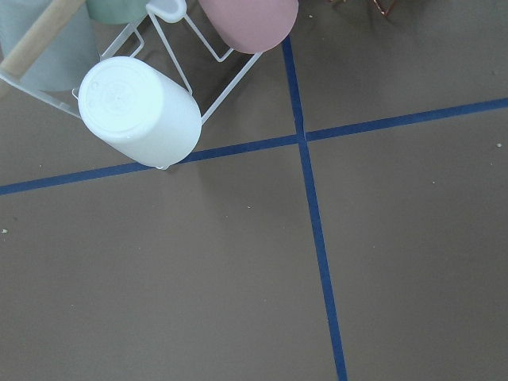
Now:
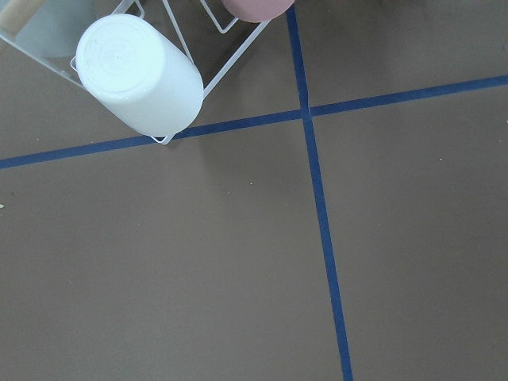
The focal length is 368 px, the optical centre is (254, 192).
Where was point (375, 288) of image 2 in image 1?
[372, 309]
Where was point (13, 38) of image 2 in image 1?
[18, 81]
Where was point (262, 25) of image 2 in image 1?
[257, 55]
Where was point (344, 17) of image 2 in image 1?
[338, 45]
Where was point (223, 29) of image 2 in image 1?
[220, 58]
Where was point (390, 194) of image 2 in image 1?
[385, 216]
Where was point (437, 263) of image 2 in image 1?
[432, 284]
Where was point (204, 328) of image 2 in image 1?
[204, 350]
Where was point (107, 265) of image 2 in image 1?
[108, 288]
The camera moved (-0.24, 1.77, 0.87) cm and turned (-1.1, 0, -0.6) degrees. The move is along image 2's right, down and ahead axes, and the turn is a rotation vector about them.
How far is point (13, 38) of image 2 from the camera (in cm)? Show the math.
In image 1: (18, 81)
Lens distortion: small
Without the rotation = (18, 81) rotated by (1.1, 0, 0.6) degrees = (18, 71)
Parallax in y = 71 - 38 = 33 px
Pixels from centre = 71 - 192 = -121 px
Depth = (focal length · move down - pixels from centre · move ahead) / parallax = (368 · 1.77 - (-121) · 0.87) / 33 = (651.36 - (-105.27)) / 33 = 756.63 / 33 = 22.9 cm
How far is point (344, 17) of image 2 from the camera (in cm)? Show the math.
In image 1: (338, 45)
Lens distortion: small
Without the rotation = (338, 45) rotated by (1.1, 0, 0.6) degrees = (340, 38)
Parallax in y = 38 - 17 = 21 px
Pixels from centre = 38 - 192 = -154 px
Depth = (focal length · move down - pixels from centre · move ahead) / parallax = (368 · 1.77 - (-154) · 0.87) / 21 = (651.36 - (-133.98)) / 21 = 785.34 / 21 = 37.4 cm
